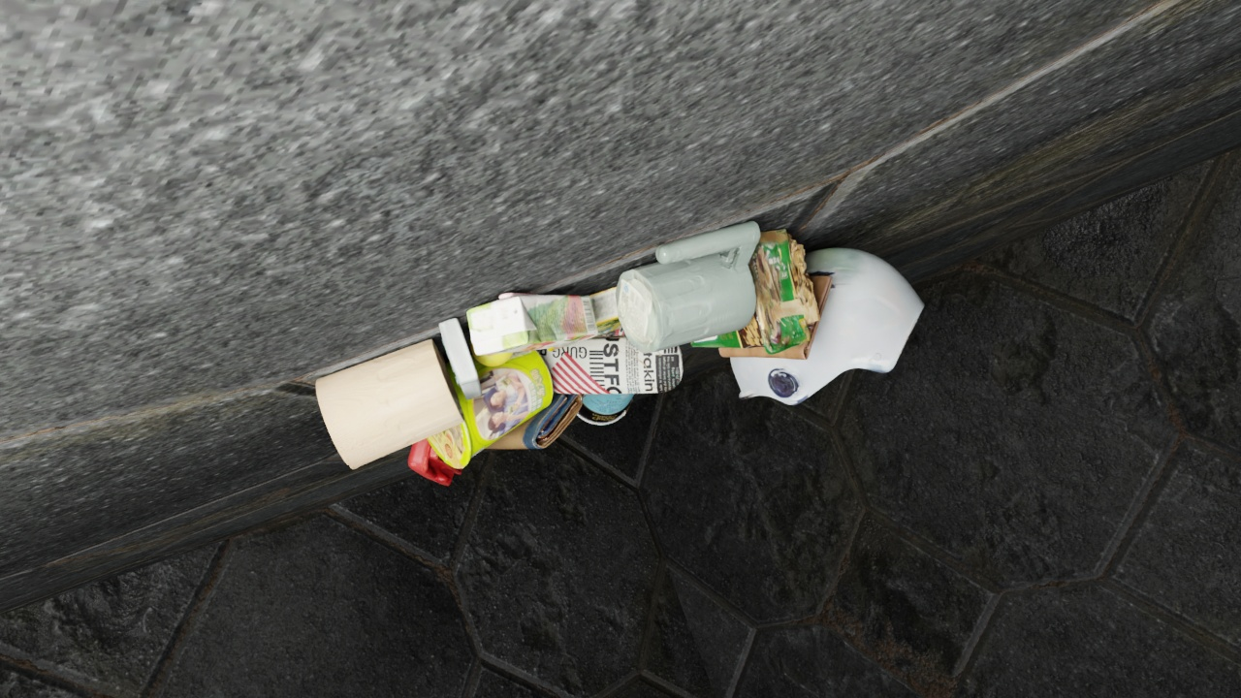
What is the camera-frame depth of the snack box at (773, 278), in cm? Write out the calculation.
Edge pixels: (773, 230), (773, 357)
True size across the view ≈ 13.1 cm
Apparent size = 357 - 230 = 127 px
Focal length ≈ 890 px
Depth = focal length × true size / apparent size = 890 × 13.1 / 127 = 91.8 cm
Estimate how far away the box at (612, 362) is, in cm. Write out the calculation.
Edge pixels: (547, 367), (683, 365)
True size across the view ≈ 14.9 cm
Apparent size = √((683 - 547)² + (367 - 365)²) = 136 px
Depth = focal length × true size / apparent size = 890 × 14.9 / 136 = 97.5 cm
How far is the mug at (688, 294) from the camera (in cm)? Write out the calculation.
Edge pixels: (617, 310), (751, 274)
True size across the view ≈ 12.6 cm
Apparent size = √((751 - 617)² + (310 - 274)²) = 139 px
Depth = focal length × true size / apparent size = 890 × 12.6 / 139 = 80.7 cm
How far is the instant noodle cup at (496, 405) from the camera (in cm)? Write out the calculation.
Edge pixels: (432, 448), (546, 363)
True size across the view ≈ 14.9 cm
Apparent size = √((546 - 432)² + (448 - 363)²) = 142 px
Depth = focal length × true size / apparent size = 890 × 14.9 / 142 = 93.4 cm
